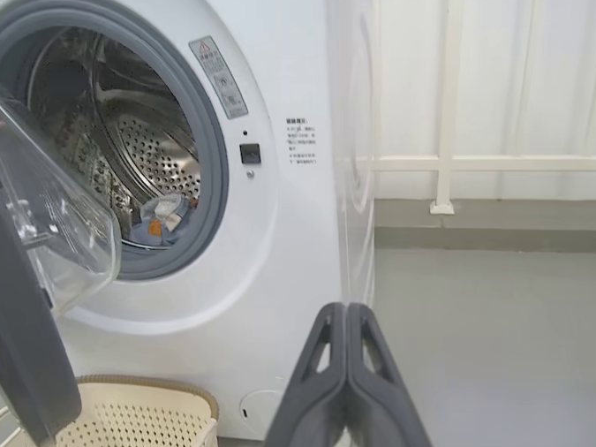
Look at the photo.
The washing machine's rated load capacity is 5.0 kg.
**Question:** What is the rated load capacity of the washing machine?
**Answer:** The washing machine's rated load capacity is 5.0 kg.

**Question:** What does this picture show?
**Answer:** A gripper points toward a white front-loading washing machine with its door open and some fabric in the drum, beside a cream basket and a white railing.

**Question:** Could you estimate how far pixel <239, 326> is from the camera?
**Answer:** Somewhere near 0.552 metres.

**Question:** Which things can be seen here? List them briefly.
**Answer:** Washing machine, fabric, basket, railing, floor, gripper

